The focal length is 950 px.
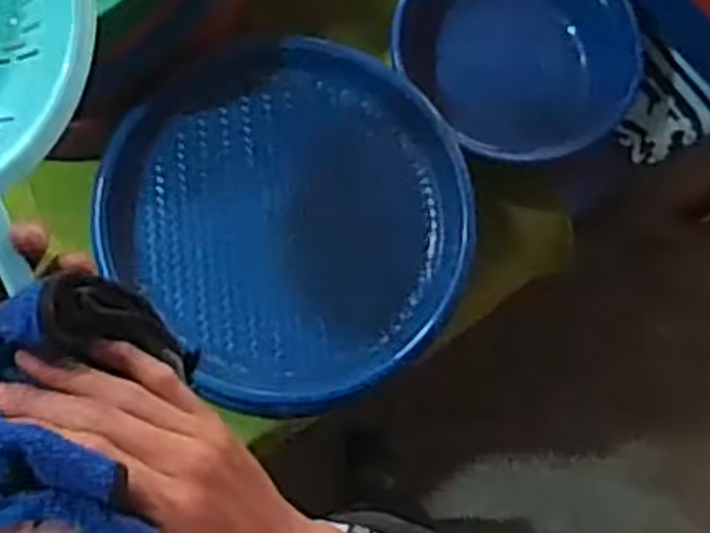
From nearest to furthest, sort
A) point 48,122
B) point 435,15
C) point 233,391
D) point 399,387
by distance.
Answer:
1. point 48,122
2. point 233,391
3. point 435,15
4. point 399,387

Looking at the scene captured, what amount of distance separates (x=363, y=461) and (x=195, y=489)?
1.164m

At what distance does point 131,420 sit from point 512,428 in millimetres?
1278

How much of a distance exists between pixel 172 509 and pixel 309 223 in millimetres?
559

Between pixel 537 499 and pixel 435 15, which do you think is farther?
pixel 537 499

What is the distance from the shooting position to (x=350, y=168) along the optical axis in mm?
954

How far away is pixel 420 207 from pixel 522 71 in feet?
0.904

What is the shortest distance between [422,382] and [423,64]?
610mm

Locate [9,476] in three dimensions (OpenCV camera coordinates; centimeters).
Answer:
(-13.6, 8.2, 36.7)

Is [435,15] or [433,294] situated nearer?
[433,294]

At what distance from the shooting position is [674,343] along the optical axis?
168.2 centimetres

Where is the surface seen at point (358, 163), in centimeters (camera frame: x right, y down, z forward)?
(0.2, -10.4, 95.4)

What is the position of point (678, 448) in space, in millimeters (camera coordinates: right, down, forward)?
(559, 315, 1716)

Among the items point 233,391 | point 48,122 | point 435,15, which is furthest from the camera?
point 435,15

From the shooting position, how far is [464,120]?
1.150m

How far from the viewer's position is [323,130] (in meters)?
0.957

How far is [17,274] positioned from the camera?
1.416 ft

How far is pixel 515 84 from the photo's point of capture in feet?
3.688

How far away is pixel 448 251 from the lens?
3.011 feet

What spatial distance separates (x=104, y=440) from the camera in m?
0.403

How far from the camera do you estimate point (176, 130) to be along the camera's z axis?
0.924 meters

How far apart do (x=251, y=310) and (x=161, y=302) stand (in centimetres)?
8.6

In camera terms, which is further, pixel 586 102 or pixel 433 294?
pixel 586 102
